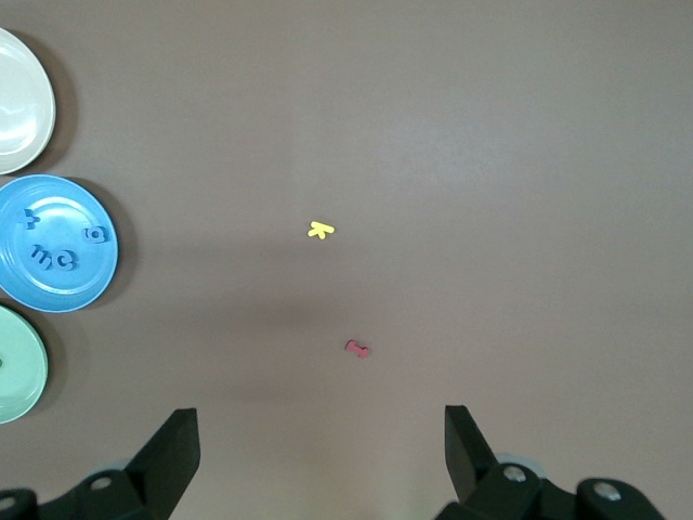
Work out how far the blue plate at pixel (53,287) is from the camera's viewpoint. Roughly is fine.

62 cm.

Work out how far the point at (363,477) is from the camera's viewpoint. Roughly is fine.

66 cm.

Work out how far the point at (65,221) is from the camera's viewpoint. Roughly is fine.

61 cm.

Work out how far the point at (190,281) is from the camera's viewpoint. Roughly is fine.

62 cm.

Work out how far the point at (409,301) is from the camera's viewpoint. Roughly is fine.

61 cm.

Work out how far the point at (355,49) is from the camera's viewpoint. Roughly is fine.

56 cm.

